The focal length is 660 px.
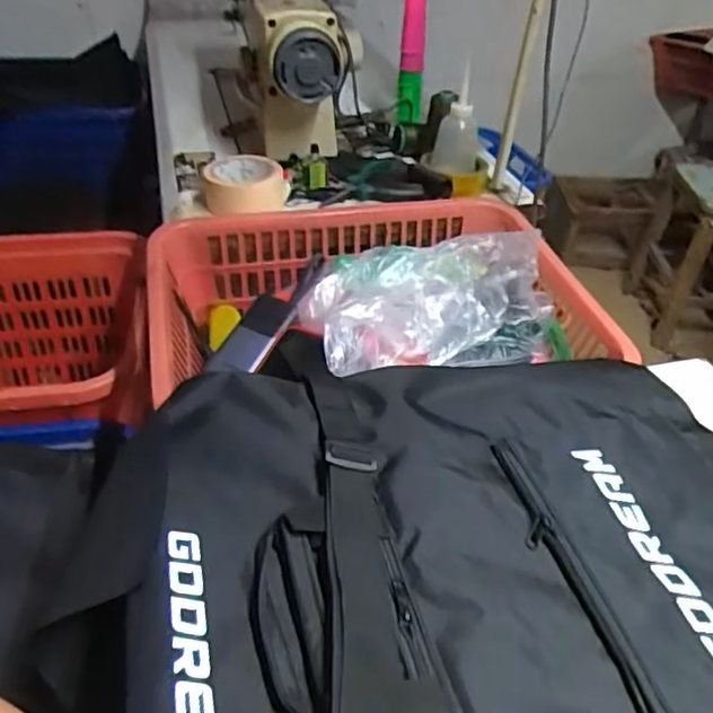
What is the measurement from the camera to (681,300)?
183.7 centimetres

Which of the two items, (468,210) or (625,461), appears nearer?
(625,461)

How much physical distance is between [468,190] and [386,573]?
603 mm

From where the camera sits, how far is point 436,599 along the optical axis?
1.362 ft

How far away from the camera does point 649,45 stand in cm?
211.3

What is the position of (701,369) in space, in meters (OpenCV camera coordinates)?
(0.317, 0.012, 0.607)

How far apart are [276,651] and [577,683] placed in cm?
17.6

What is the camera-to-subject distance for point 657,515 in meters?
0.47

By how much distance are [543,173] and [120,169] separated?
1.15 metres

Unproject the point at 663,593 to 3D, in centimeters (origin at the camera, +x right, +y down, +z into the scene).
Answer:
(20.0, 15.4, 42.8)

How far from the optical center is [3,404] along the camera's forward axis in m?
0.75

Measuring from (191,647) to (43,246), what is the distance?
85.3 centimetres

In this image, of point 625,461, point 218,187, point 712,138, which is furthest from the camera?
point 712,138

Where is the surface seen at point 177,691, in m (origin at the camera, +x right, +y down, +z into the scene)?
(-0.102, 0.190, 0.375)

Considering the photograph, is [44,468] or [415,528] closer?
[415,528]

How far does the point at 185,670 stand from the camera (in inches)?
15.11

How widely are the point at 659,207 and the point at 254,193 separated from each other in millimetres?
1510

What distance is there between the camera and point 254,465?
50.1 centimetres

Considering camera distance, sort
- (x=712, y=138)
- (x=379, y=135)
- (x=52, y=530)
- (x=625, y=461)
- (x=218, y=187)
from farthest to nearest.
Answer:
1. (x=712, y=138)
2. (x=379, y=135)
3. (x=218, y=187)
4. (x=52, y=530)
5. (x=625, y=461)

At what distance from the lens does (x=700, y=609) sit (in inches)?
16.45

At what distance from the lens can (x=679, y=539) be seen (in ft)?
1.50

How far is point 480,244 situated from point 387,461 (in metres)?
0.39

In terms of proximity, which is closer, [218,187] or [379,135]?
[218,187]
